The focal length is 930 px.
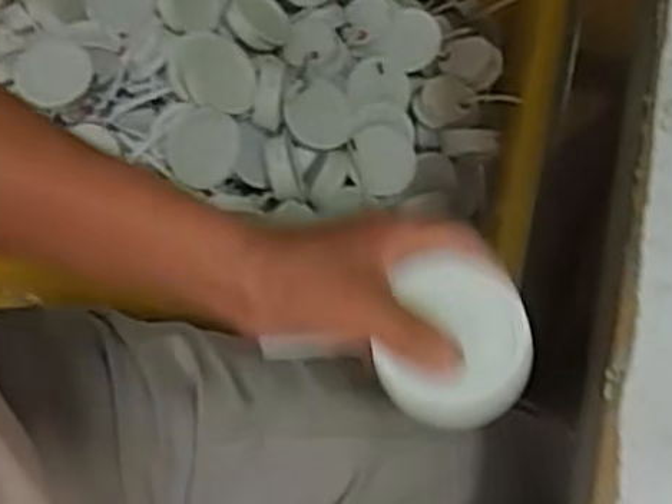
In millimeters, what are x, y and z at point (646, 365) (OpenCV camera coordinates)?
(142, 52, 419)

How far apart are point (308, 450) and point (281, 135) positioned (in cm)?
41.6

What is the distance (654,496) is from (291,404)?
0.218 metres

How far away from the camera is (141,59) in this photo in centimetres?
89.2

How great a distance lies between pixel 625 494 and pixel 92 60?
0.690m

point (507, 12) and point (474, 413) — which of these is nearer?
point (474, 413)

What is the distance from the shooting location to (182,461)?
52.3cm

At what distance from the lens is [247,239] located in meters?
0.411

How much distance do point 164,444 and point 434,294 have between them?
0.635 feet

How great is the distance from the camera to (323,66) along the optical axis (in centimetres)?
92.1

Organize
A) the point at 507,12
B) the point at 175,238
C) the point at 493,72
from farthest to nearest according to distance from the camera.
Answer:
the point at 507,12 → the point at 493,72 → the point at 175,238

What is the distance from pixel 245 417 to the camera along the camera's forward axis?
0.532 meters

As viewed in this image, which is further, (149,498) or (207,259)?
(149,498)

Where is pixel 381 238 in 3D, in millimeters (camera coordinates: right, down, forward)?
(21, -6, 434)

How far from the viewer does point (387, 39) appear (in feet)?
3.279

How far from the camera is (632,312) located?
1.410 ft

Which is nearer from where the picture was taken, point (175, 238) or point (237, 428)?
point (175, 238)

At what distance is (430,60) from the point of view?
1.009 m

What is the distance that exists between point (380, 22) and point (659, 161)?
2.039 ft

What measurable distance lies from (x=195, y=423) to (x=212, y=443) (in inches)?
0.59

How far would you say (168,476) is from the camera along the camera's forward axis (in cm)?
52.3

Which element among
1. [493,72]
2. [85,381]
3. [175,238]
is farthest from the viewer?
[493,72]

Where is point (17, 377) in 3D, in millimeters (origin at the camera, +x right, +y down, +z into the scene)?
(-172, 68, 508)
